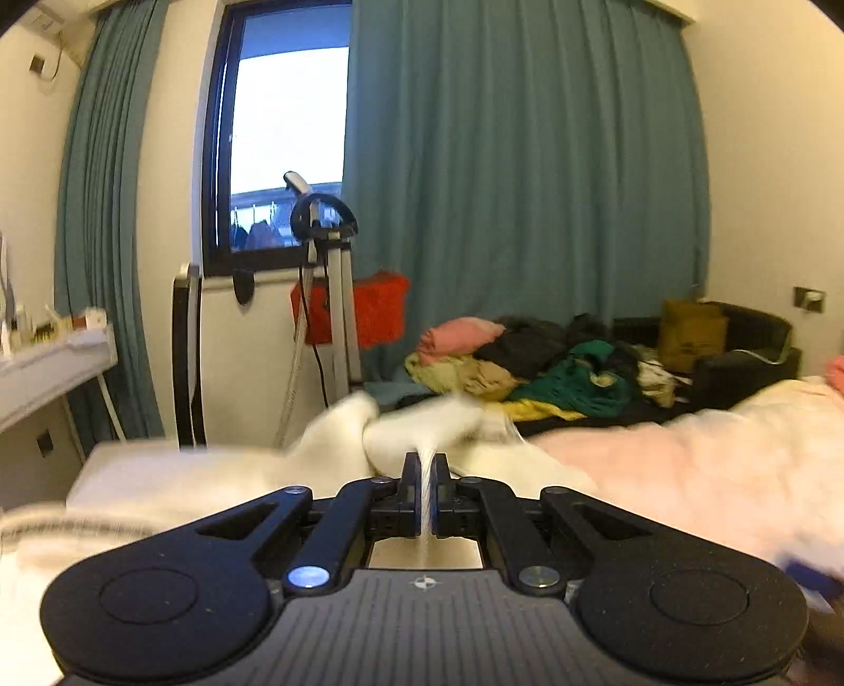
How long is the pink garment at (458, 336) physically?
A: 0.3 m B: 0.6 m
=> A
